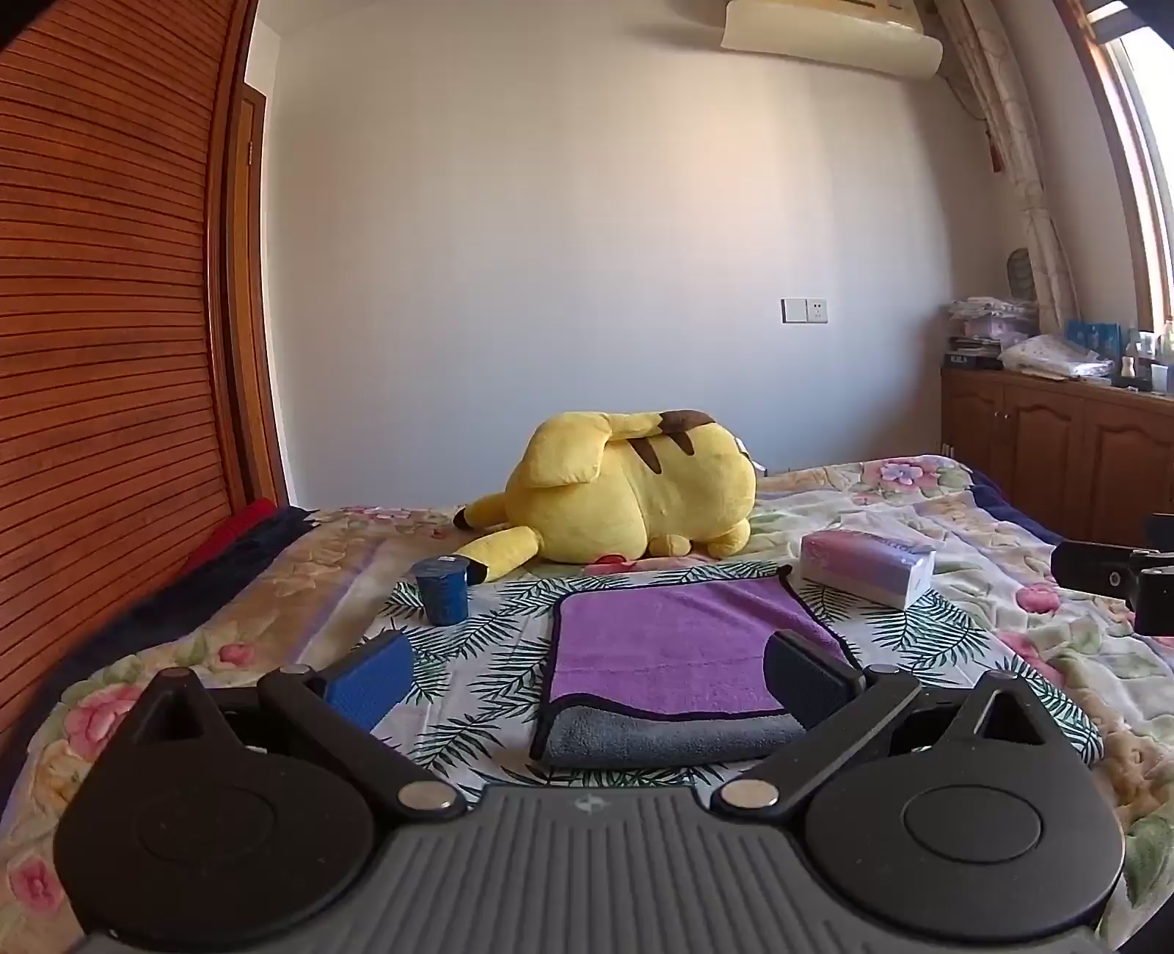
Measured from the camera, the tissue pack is 57.5 cm away.
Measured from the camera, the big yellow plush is 80.7 cm away.
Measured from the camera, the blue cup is 59.0 cm away.
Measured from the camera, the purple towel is 52.0 cm away.
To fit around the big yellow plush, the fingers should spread 21.4 cm.
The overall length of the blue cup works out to 8.1 cm.
